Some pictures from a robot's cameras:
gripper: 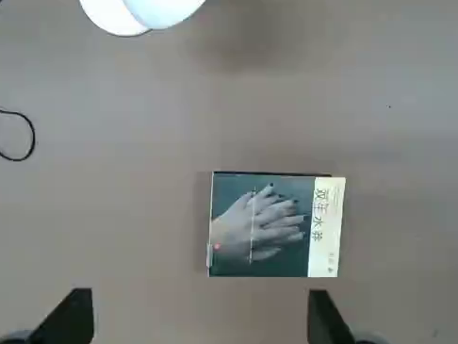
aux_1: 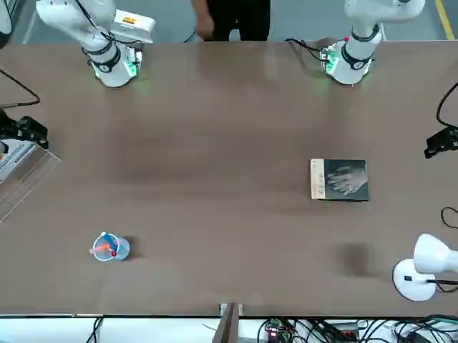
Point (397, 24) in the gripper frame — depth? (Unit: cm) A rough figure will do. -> roughly 56 centimetres
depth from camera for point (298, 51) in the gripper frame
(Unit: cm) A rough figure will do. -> roughly 56 centimetres
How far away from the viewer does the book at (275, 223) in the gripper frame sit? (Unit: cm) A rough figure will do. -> roughly 57 centimetres
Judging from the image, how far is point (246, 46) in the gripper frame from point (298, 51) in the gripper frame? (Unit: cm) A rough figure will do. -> roughly 8 centimetres
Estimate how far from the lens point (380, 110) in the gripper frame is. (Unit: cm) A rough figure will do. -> roughly 58 centimetres
